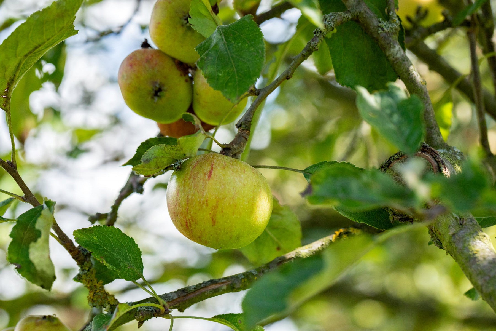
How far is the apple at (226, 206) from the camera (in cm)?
82.2
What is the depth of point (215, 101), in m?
0.917
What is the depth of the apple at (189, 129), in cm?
97.0
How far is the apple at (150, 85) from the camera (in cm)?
91.3
